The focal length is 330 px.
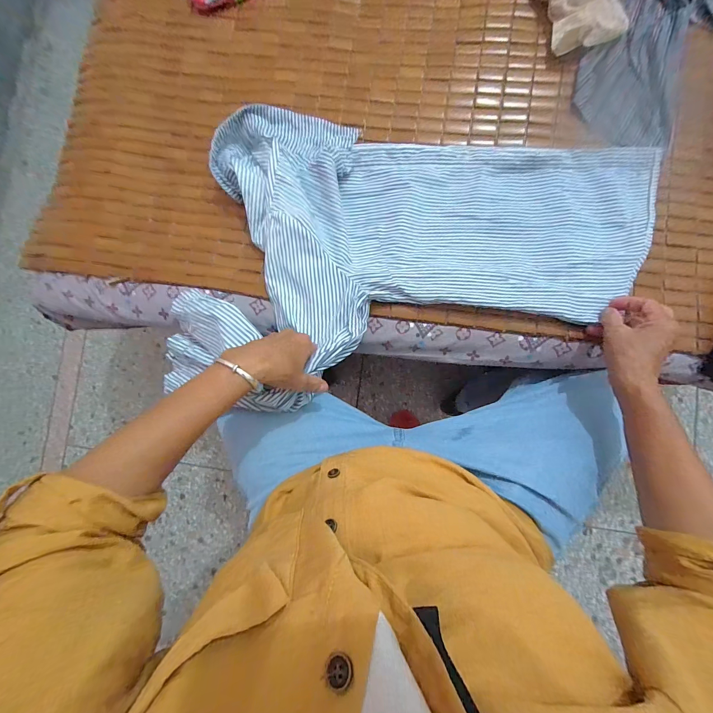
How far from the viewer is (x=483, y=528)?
287mm

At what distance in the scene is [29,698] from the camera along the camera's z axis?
15.0 centimetres

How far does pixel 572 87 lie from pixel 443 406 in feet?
2.272

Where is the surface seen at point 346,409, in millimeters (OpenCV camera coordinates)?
(-15, 76, 475)

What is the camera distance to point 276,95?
0.550m

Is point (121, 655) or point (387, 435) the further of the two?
point (387, 435)

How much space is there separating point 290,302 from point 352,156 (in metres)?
0.242

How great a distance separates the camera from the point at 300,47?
1.838 ft

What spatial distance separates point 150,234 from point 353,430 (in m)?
0.464

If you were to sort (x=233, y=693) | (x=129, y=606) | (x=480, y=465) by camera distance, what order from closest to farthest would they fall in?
(x=233, y=693) → (x=129, y=606) → (x=480, y=465)

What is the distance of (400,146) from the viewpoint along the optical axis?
0.497 metres

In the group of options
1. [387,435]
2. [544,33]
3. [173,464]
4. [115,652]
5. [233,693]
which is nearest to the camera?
[233,693]

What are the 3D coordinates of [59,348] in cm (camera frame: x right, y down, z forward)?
(-96.7, -2.6, 107.2)

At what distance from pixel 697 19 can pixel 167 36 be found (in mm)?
823

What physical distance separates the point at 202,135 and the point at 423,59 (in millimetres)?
384

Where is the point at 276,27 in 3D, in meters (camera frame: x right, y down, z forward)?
(-0.137, -0.564, 0.564)

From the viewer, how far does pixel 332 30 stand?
556 mm

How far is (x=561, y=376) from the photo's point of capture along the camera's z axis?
0.494 m

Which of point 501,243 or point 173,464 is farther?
point 501,243

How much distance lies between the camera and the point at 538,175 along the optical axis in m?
0.481

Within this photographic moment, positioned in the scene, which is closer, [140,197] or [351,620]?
[351,620]

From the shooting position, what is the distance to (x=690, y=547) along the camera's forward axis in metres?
0.280

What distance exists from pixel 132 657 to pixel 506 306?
1.607ft
